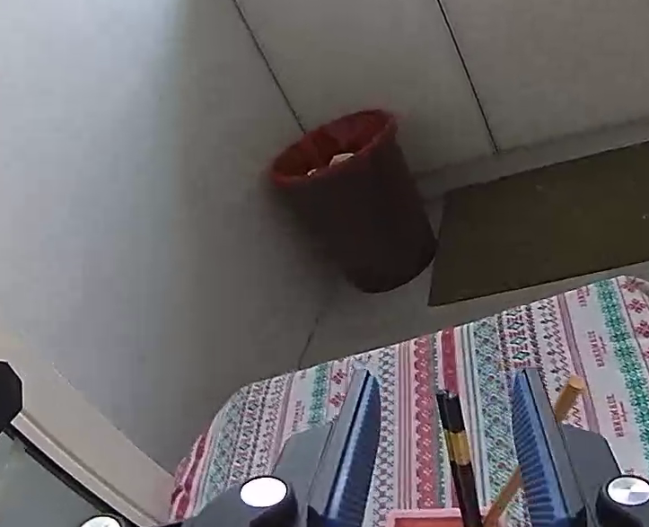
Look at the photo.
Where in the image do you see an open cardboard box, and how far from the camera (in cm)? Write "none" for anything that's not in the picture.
none
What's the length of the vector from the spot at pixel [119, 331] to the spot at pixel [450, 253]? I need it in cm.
Roughly 65.6 cm.
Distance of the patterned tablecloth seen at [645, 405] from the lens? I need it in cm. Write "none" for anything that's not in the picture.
Roughly 36.8 cm.
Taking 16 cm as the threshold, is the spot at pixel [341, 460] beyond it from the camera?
Nope.
